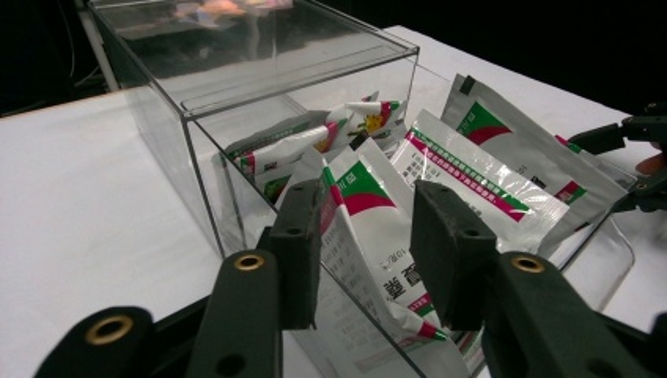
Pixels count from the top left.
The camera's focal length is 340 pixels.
Compute the depth difference, the spot at (397, 255) minus the spot at (423, 339).
A. 2.6 inches
B. 0.9 inches
C. 0.6 inches
D. 1.6 inches
Answer:
D
Compute the depth difference, the spot at (22, 358) minus the spot at (530, 185).
A. 0.4 inches
B. 3.0 inches
C. 1.6 inches
D. 0.8 inches
Answer:
C
Compute the depth difference, the spot at (55, 159) minus the spot at (403, 211).
A. 9.0 inches
B. 3.9 inches
C. 2.5 inches
D. 5.9 inches
Answer:
D
camera to the spot at (557, 172) distance pls
A. 6.0 inches
B. 10.9 inches
C. 19.9 inches
Answer:
A
